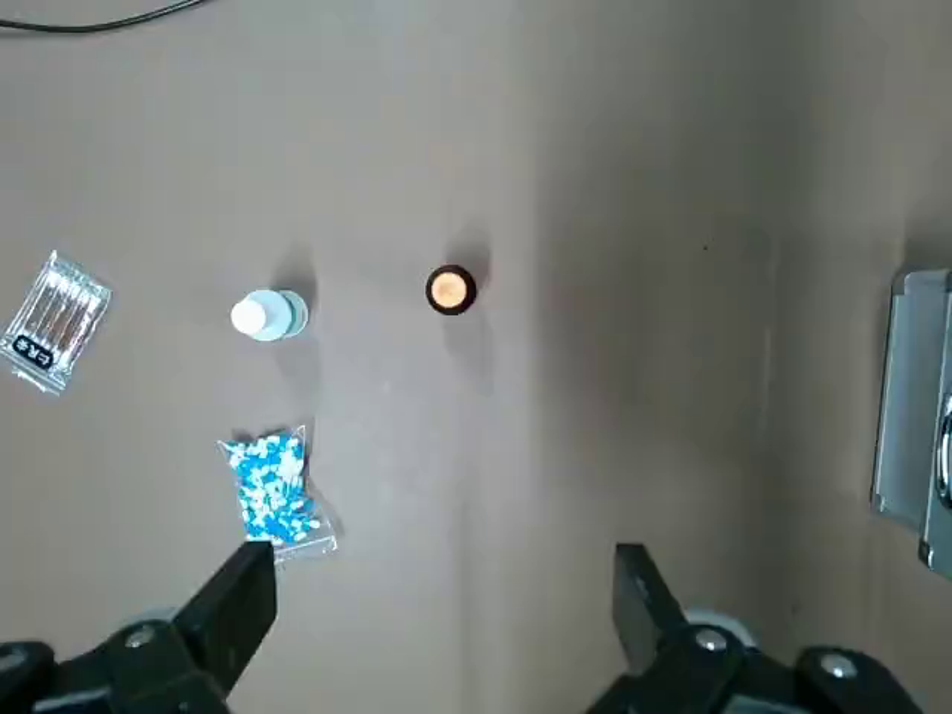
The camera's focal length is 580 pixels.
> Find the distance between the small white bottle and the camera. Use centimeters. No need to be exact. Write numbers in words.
fifty centimetres
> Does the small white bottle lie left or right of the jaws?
left
